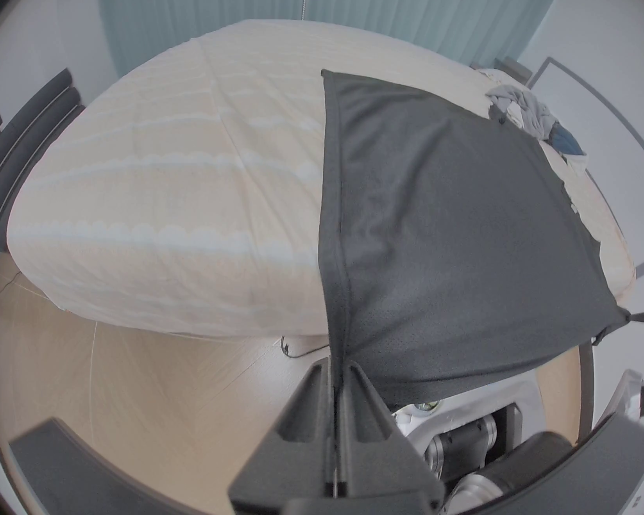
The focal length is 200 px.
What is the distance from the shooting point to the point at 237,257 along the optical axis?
13.6 cm

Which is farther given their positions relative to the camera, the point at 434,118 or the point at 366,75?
the point at 366,75

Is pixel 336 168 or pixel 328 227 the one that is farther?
pixel 336 168

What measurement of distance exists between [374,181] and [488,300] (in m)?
0.148

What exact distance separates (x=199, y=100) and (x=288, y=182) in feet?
0.680

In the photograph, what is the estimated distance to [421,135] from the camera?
0.213 meters

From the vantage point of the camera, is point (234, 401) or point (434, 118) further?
point (234, 401)

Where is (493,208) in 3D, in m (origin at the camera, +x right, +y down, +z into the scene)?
(0.195, -0.057, 0.184)

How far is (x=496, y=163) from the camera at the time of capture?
22.8 cm

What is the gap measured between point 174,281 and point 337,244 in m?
0.133

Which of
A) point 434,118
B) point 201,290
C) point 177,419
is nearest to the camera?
point 201,290

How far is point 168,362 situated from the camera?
17.01 inches

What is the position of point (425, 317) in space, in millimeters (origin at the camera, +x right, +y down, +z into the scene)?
(75, 44, 134)

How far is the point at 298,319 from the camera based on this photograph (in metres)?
0.207

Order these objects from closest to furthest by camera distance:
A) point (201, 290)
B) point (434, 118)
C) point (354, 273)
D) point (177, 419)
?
point (354, 273) < point (201, 290) < point (434, 118) < point (177, 419)

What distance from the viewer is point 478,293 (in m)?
0.145

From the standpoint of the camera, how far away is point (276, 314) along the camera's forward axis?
19.6 centimetres

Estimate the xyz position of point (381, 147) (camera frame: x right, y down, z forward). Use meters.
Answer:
(0.060, -0.114, 0.190)

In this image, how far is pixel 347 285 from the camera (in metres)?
0.126

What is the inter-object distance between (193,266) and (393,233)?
0.153 m

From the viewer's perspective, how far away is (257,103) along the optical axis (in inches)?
8.29

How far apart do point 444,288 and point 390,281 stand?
0.156 ft

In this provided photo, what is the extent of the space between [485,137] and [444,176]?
0.209 metres
